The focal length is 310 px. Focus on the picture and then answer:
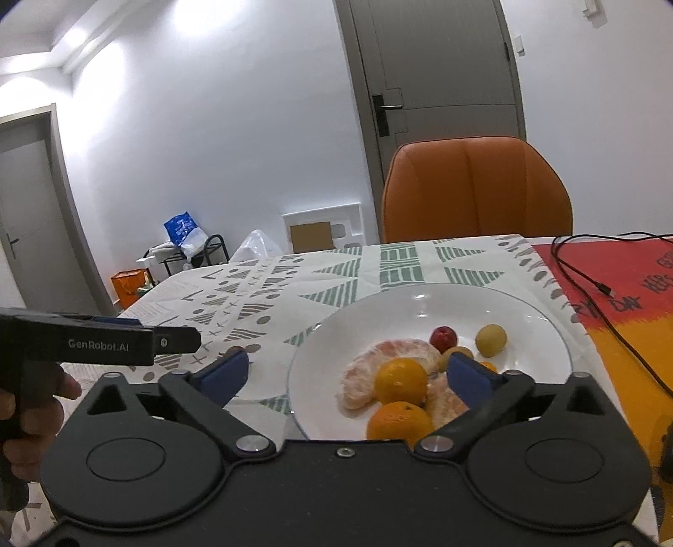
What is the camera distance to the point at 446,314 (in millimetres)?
282

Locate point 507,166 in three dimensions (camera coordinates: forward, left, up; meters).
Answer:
(0.669, -0.401, 0.276)

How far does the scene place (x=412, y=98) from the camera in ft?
4.659

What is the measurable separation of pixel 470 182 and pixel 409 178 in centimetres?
16.3

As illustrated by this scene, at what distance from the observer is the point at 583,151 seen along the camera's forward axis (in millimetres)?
857

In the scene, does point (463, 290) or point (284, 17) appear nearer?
point (463, 290)

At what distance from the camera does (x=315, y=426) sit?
7.20 inches

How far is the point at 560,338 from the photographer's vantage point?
19.1 centimetres

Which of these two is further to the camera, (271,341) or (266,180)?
(266,180)

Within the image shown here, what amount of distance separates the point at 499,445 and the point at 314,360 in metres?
0.204

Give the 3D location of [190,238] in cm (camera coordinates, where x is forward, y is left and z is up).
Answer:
(183.7, 99.8, 25.5)

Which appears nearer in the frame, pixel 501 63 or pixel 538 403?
pixel 538 403

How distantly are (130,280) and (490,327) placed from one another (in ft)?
8.609

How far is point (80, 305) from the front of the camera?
80.57 inches

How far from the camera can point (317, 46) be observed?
1357 mm

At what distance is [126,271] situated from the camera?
225.7 centimetres

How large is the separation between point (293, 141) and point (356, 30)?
73.5 cm

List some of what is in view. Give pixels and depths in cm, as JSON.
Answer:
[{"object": "yellow fruit", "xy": [490, 340], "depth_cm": 23.2}, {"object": "white plate", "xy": [420, 303], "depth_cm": 29.4}, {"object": "red fruit", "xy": [443, 338], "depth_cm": 25.2}]
